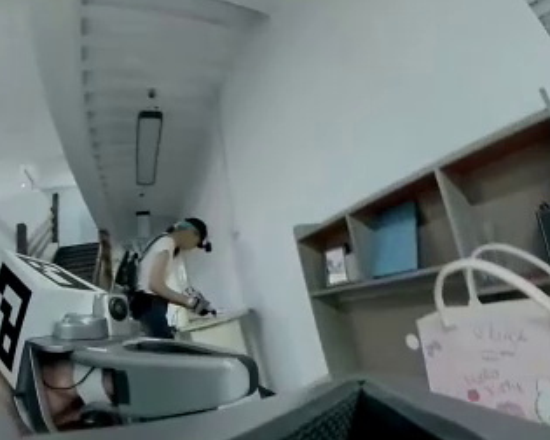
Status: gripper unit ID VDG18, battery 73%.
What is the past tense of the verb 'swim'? Swam
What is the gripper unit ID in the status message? VDG18
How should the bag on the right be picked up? Grip it by its looped handles and lift it gently upright so nothing inside spills.
Depth estimate for the person near (156, 271), please. Tell me briefly. Roughly 1.7m from the viewpoint.
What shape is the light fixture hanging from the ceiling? It is a long, narrow rectangle.
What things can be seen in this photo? There is a person in a cap, a shelf unit with a blue item on it, a pale bag with handles, a ceiling light, a table and a black-and-white patterned marker.
